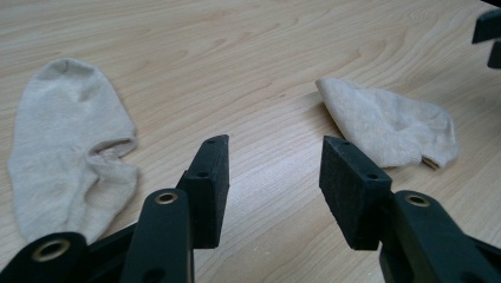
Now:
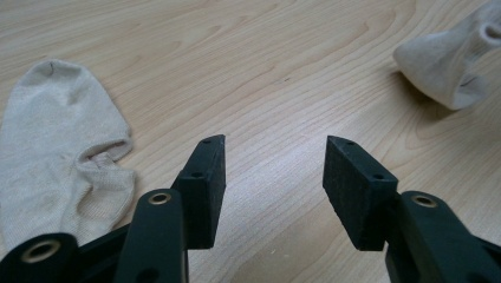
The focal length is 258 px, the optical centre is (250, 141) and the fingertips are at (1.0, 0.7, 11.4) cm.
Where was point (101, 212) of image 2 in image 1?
[105, 201]
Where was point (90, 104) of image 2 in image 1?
[100, 102]
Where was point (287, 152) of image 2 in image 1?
[276, 162]
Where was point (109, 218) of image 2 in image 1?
[112, 208]
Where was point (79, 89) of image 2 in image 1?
[91, 87]
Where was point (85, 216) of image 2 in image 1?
[91, 204]
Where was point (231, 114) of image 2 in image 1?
[228, 123]
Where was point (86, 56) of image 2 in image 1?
[98, 56]
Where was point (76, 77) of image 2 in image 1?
[88, 76]
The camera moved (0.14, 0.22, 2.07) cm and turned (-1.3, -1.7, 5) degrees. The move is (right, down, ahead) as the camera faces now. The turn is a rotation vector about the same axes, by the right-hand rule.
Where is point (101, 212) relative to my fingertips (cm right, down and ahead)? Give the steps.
Match in image 1: (105, 201)
Lens distortion: small
Without the rotation = (105, 201) rotated by (1.3, 1.7, -5) degrees = (121, 206)
Parallax in x = 121 - 101 = 20 px
Pixels from centre = 121 - 250 = -129 px
Depth = (focal length × move right - pixels from centre × move ahead) / parallax = (258 × 0.14 - (-129) × 2.07) / 20 = (36.12 - (-267.03)) / 20 = 303.15 / 20 = 15.2 cm
Right of the camera = (x - centre x) × depth / focal length = (101 - 250) × 15.2 / 258 = -8.8 cm
Down from the camera = (y - centre y) × depth / focal length = (212 - 141) × 15.2 / 258 = 4.2 cm
Offset = (right, down, depth) - fingertips = (-8.8, 4.2, 15.2) - (1.0, 0.7, 11.4) = (-9.8, 3.5, 3.8) cm
Between the fingers? no
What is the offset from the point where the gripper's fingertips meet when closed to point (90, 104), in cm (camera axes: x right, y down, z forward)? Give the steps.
Match in image 1: (100, 102)
Lens distortion: small
Without the rotation = (100, 102) rotated by (1.3, 1.7, -5) degrees = (107, 109)
Parallax in x = 107 - 90 = 17 px
Pixels from centre = 107 - 250 = -143 px
Depth = (focal length × move right - pixels from centre × move ahead) / parallax = (258 × 0.14 - (-143) × 2.07) / 17 = (36.12 - (-296.01)) / 17 = 332.13 / 17 = 19.5 cm
Right of the camera ≈ -12.3 cm
Down from the camera ≈ -2.9 cm
Offset = (right, down, depth) - fingertips = (-12.3, -2.9, 19.5) - (1.0, 0.7, 11.4) = (-13.3, -3.6, 8.1) cm
Between the fingers? no
